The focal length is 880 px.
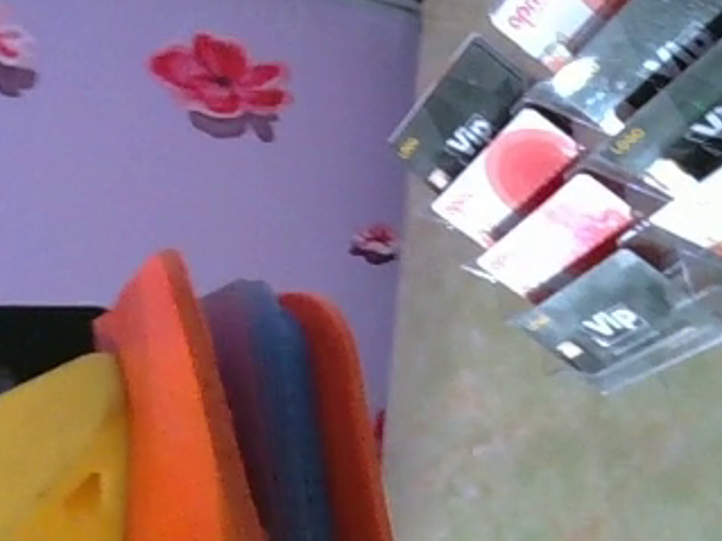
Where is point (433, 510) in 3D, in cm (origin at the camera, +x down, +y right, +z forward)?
(15.5, 4.7, 56.5)

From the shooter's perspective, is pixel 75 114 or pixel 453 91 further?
pixel 75 114

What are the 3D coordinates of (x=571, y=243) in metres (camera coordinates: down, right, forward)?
(-0.011, 0.088, 0.369)

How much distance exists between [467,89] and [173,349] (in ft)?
0.947

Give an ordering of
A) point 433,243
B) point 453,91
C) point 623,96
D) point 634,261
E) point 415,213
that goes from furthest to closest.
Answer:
point 415,213
point 433,243
point 453,91
point 634,261
point 623,96

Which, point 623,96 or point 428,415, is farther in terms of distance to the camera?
point 428,415

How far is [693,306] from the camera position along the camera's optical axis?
1.121ft

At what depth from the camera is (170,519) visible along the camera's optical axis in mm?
104

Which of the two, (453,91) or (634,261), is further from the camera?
(453,91)

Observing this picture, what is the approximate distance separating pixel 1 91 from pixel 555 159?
492 millimetres

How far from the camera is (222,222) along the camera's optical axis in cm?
72.9

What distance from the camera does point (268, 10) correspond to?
30.13 inches

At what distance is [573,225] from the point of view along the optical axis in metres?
0.360

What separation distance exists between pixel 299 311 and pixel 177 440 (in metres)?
0.020

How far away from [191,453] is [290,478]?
0.012m

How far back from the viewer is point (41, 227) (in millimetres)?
680

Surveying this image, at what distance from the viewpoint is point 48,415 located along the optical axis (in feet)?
0.419

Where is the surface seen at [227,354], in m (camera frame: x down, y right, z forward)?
(0.009, -0.014, 0.094)

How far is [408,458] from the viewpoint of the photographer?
2.018 feet

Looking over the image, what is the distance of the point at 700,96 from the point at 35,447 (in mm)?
242

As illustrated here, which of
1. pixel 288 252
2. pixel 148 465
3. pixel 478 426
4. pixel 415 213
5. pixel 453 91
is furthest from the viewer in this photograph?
pixel 288 252

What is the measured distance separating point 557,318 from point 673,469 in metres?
0.081

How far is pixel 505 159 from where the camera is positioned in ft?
1.203
